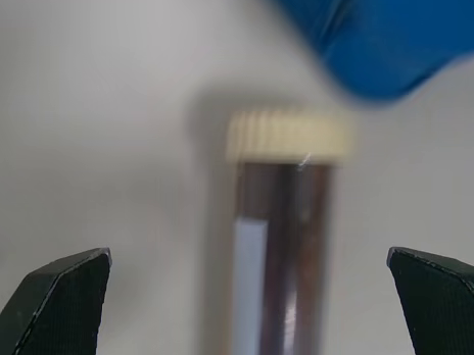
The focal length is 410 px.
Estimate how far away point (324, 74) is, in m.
0.126
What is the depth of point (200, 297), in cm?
13.7
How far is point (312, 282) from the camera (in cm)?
11.4
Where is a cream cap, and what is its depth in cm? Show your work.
Position in the image: (268, 136)
Edges: (228, 135), (351, 137)
Size in the image = sqrt((351 - 228)^2 + (137 - 135)^2) = 123 px
Physical size: about 3.4 cm
Distance from the camera = focal length * physical size / size in the image = 410 * 3.4 / 123 = 11.3 cm
